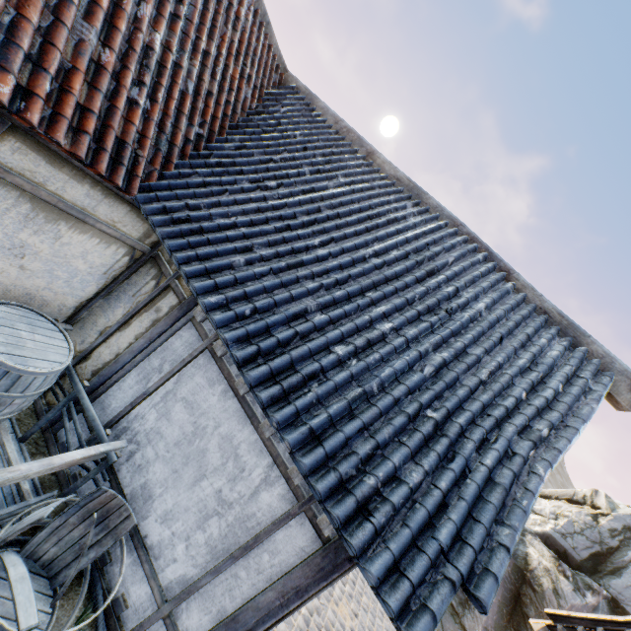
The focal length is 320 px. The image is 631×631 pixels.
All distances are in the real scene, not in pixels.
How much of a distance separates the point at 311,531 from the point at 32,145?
411cm

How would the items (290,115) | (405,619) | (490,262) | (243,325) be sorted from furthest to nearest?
(290,115), (490,262), (243,325), (405,619)

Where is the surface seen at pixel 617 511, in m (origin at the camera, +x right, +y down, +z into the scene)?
(10.21, 6.61, 10.66)

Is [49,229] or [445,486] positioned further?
[49,229]

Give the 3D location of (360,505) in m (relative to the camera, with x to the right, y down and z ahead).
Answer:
(0.31, 1.30, 2.17)

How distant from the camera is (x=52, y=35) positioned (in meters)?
2.40

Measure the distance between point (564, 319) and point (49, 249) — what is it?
6.11 meters

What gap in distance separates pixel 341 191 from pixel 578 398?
3794 mm

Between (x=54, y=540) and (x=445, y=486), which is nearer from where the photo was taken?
(x=445, y=486)

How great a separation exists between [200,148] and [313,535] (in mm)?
4605

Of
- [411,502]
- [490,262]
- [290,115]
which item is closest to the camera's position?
[411,502]

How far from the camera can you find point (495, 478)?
2.61 metres

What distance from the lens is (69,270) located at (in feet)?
11.9

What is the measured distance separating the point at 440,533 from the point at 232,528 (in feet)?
6.72

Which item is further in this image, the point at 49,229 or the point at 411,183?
the point at 411,183

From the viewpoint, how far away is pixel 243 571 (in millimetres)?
3037

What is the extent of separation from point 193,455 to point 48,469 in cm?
122

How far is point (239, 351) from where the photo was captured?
2.56 metres

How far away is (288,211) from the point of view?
12.7 feet

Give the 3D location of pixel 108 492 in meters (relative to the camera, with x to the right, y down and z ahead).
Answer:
(-1.95, 1.67, 2.97)

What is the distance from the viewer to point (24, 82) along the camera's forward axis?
2.28 m

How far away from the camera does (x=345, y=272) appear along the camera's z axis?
355 cm

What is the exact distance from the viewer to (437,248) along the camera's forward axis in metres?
4.24
